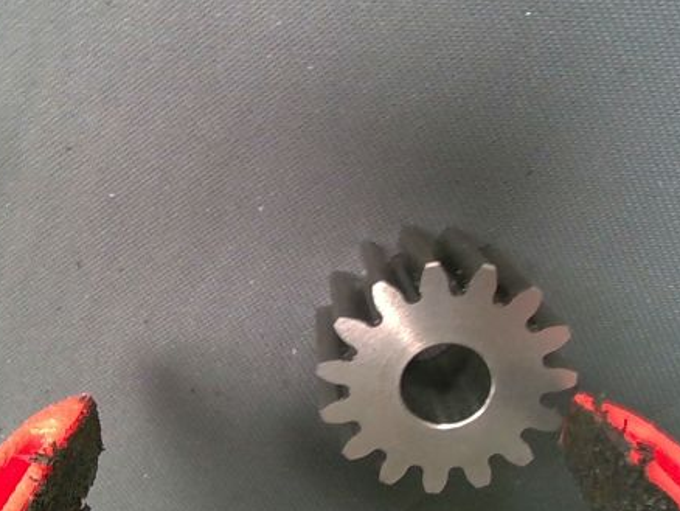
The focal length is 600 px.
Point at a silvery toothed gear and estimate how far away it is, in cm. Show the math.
Position in the image: (440, 375)
Edge pixels: (369, 454), (507, 269)
Apparent size = sqrt((507 - 369)^2 + (454 - 269)^2) = 231 px
Real size ≈ 4.1 cm
Depth = focal length * real size / apparent size = 600 * 4.1 / 231 = 10.6 cm
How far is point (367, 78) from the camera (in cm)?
10.8
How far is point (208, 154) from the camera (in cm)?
11.3
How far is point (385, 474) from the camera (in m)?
0.104
